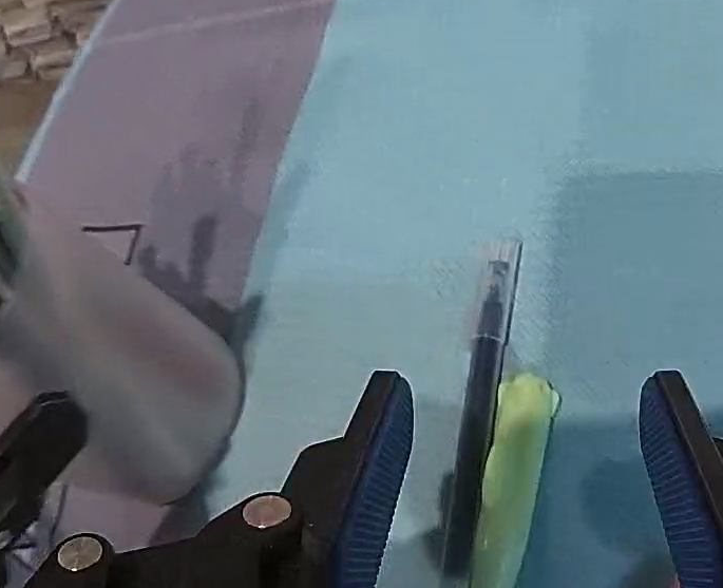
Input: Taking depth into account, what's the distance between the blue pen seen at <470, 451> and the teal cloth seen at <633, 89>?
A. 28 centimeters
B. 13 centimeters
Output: B.
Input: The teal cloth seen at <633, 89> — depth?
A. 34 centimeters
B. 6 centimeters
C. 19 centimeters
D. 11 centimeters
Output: C.
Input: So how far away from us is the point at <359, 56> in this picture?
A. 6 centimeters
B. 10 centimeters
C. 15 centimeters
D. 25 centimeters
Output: D.
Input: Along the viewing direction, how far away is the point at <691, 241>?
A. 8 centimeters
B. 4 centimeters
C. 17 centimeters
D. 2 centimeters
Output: C.
